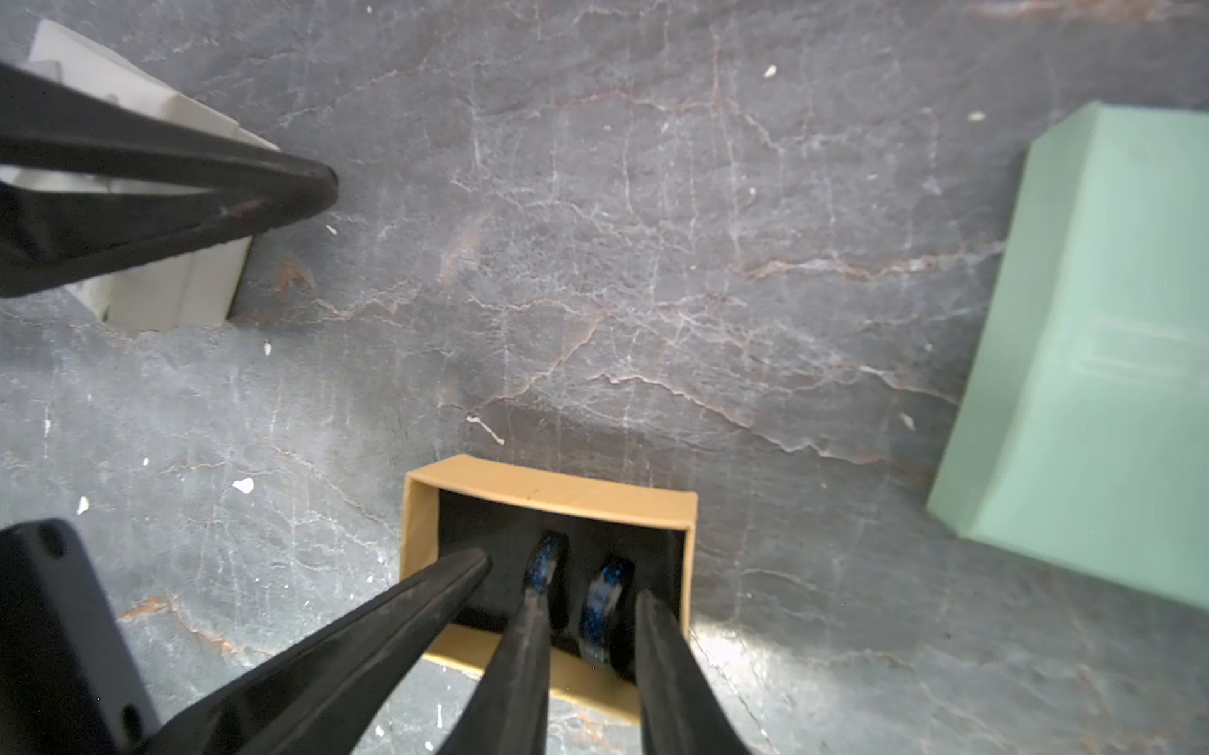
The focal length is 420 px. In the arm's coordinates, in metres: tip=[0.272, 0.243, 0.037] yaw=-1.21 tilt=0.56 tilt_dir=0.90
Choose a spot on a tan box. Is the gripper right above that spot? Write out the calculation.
Tan box: at (514, 486)
Spot straight below the gripper: (602, 604)
Offset right in the image ≈ -0.028 m
Offset up in the image ≈ 0.022 m
Image right, in the arm's axes = (cos(yaw), sin(yaw)) = (cos(-1.21), sin(-1.21)) = (0.353, -0.936)
Image up, in the arm's axes = (-sin(yaw), cos(yaw)) = (0.936, 0.353)
Move = offset right × image right + offset up × image up = -0.028 × (0.353, -0.936) + 0.022 × (0.936, 0.353) = (0.011, 0.034) m
New position = tip + move = (0.272, 0.243) + (0.011, 0.034) = (0.283, 0.277) m
Length of the move = √(0.011² + 0.034²) = 0.036 m
Lined up (within 0.02 m)? 0.036 ≥ 0.02, so no
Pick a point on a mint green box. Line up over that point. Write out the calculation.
Mint green box: at (1072, 478)
Spot straight below the gripper: (602, 604)
Offset right in the image ≈ 0.090 m
Offset up in the image ≈ 0.032 m
Image right, in the arm's axes = (cos(yaw), sin(yaw)) = (cos(-1.21), sin(-1.21)) = (0.353, -0.936)
Image up, in the arm's axes = (-sin(yaw), cos(yaw)) = (0.936, 0.353)
Move = offset right × image right + offset up × image up = 0.090 × (0.353, -0.936) + 0.032 × (0.936, 0.353) = (0.062, -0.073) m
New position = tip + move = (0.272, 0.243) + (0.062, -0.073) = (0.334, 0.170) m
Length of the move = √(0.062² + (-0.073)²) = 0.096 m
Already lined up (within 0.02 m)? 0.096 ≥ 0.02, so no
